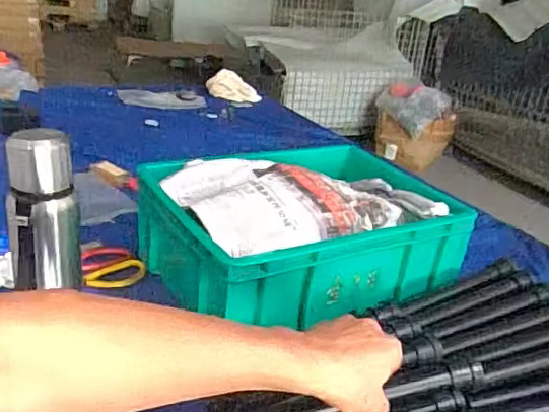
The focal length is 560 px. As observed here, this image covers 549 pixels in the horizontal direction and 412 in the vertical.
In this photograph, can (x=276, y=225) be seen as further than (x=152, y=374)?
Yes

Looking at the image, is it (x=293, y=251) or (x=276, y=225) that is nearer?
(x=293, y=251)

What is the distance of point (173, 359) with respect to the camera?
38.6 centimetres

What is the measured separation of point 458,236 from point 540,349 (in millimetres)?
185

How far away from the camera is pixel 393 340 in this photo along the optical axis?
498mm

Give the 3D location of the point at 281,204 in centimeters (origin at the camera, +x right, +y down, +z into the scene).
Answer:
(0.9, -0.2, 73.2)

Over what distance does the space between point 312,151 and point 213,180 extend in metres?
0.240

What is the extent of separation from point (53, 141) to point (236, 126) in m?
1.111

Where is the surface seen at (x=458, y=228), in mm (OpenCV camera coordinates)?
(253, 31, 776)

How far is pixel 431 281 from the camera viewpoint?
0.810 meters

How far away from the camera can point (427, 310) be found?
731 millimetres

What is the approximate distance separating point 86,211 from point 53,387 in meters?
0.650

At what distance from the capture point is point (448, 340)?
0.680 meters

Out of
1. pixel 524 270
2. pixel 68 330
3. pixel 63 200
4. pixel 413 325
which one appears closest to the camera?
pixel 68 330

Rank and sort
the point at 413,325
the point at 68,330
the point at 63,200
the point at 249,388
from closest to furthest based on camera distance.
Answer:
the point at 68,330 → the point at 249,388 → the point at 63,200 → the point at 413,325

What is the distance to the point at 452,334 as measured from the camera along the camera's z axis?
692 millimetres

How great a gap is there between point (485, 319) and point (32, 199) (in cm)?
56.0

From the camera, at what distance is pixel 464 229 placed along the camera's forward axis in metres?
0.785

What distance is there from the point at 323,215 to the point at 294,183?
0.231 feet

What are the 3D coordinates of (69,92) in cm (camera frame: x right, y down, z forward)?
(-57.8, -31.9, 159.0)

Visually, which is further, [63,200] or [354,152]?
[354,152]

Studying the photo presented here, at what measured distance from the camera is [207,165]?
0.815 meters

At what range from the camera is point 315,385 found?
0.445 m
